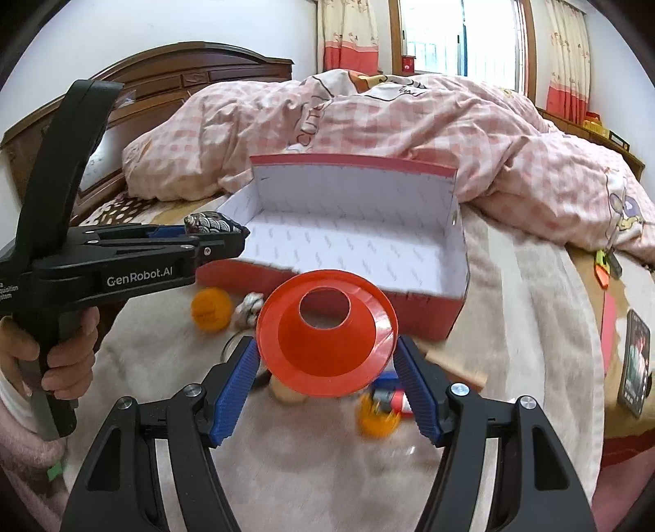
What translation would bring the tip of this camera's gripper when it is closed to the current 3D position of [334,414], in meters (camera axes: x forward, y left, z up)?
(0.034, -0.004, -0.065)

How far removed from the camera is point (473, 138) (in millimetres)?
284

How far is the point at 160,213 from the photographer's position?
461 mm

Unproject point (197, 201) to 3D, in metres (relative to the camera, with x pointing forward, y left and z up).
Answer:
(0.484, 0.286, 0.161)

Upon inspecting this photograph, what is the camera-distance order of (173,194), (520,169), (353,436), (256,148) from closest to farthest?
(353,436) → (520,169) → (256,148) → (173,194)

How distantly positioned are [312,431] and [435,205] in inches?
10.73

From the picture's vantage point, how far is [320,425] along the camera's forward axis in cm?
15.7

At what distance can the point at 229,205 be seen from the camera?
0.309 m

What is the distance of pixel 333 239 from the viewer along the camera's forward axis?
306 millimetres

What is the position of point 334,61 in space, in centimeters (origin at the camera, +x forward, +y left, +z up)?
(186.7, -6.7, 215.0)

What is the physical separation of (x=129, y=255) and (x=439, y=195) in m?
0.299

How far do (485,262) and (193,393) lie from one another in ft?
0.962

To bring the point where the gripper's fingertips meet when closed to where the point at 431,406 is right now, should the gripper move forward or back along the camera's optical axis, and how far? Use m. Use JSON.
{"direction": "back", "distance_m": 0.060}

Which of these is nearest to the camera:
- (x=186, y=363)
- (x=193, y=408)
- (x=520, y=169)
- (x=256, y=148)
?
(x=193, y=408)

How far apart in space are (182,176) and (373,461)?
55.9 centimetres

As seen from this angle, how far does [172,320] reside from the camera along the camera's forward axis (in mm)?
233

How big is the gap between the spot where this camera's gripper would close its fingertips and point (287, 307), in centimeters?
2.9

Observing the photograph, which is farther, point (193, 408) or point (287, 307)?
point (287, 307)

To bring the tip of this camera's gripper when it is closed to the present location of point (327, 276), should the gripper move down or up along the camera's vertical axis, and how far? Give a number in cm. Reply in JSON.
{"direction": "up", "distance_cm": 3.5}

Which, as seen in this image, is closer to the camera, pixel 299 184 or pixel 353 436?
pixel 353 436

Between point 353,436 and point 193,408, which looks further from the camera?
point 353,436

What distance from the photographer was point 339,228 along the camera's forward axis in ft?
1.057

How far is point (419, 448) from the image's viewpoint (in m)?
0.136

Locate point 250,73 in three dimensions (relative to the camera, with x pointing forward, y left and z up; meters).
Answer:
(1.254, 0.527, 1.385)

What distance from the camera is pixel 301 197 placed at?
1.123 ft

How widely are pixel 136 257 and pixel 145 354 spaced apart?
185 millimetres

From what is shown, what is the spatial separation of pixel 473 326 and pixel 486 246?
133 millimetres
